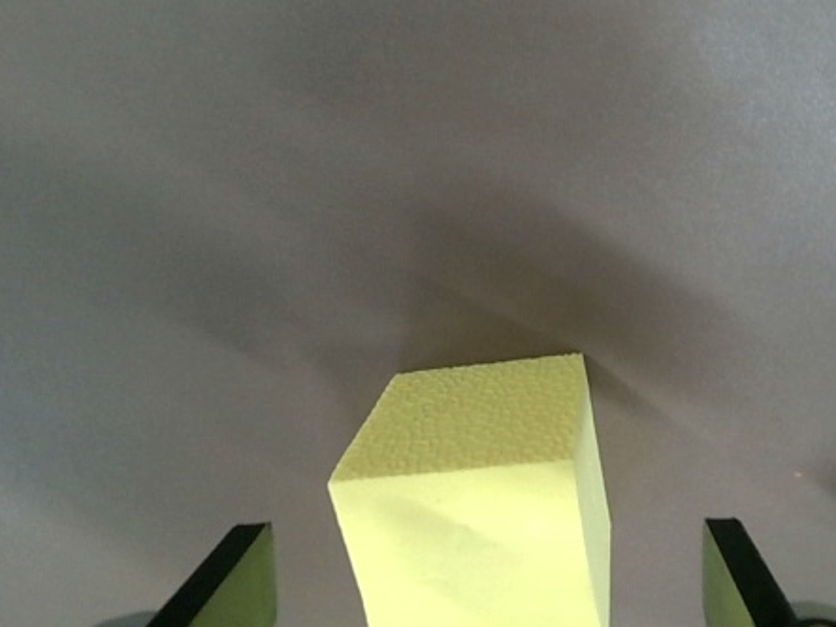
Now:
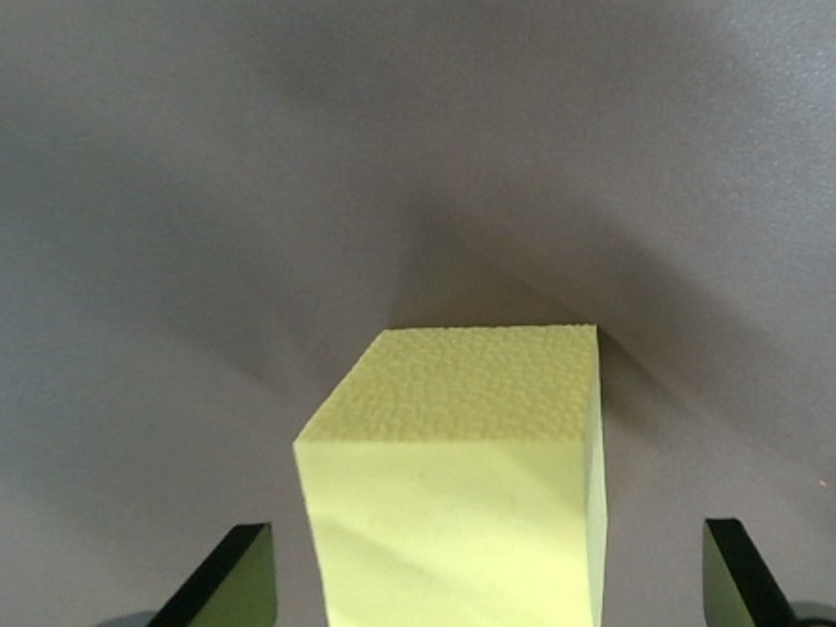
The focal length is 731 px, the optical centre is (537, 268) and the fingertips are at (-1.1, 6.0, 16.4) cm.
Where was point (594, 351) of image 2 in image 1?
[581, 377]
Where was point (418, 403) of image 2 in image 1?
[431, 439]
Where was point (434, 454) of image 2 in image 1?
[447, 482]
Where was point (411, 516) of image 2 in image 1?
[433, 537]
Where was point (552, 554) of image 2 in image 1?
[557, 560]
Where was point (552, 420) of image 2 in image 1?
[546, 444]
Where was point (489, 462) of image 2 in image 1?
[494, 485]
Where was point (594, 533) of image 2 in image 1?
[592, 539]
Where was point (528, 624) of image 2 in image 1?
[542, 622]
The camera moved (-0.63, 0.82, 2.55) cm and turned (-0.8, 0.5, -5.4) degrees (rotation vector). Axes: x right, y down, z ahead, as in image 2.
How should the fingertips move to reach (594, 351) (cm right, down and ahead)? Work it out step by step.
Match in image 1: (581, 377)
Lens distortion: small
Corrected for the turn = (581, 377) rotated by (0.8, -0.5, 5.4) degrees = (565, 370)
Disparity in x = 565 - 594 = -29 px
Pixels from centre = 565 - 537 = 28 px
Depth = (focal length × move right - pixels from centre × move ahead) / disparity = (731 × (-0.63) - 28 × 2.55) / (-29) = (-460.53 - 71.4) / (-29) = -531.93 / (-29) = 18.3 cm
Right of the camera = (x - centre x) × depth / focal length = (594 - 537) × 18.3 / 731 = 1.4 cm
Down from the camera = (y - centre y) × depth / focal length = (351 - 268) × 18.3 / 731 = 2.1 cm
Offset = (right, down, depth) - fingertips = (1.4, 2.1, 18.3) - (-1.1, 6.0, 16.4) = (2.5, -3.9, 1.9) cm
Would closing now pinch that exact spot? no
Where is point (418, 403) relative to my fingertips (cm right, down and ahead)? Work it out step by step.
Match in image 1: (431, 439)
Lens distortion: small, but the shift is too small to rely on once the turn is undone
Depth ≈ 16.3 cm
Right of the camera = (x - centre x) × depth / focal length = (418 - 537) × 16.3 / 731 = -2.7 cm
Down from the camera = (y - centre y) × depth / focal length = (403 - 268) × 16.3 / 731 = 3.0 cm
Offset = (right, down, depth) - fingertips = (-2.7, 3.0, 16.3) - (-1.1, 6.0, 16.4) = (-1.6, -3.0, -0.1) cm
Would closing now pinch that exact spot? no
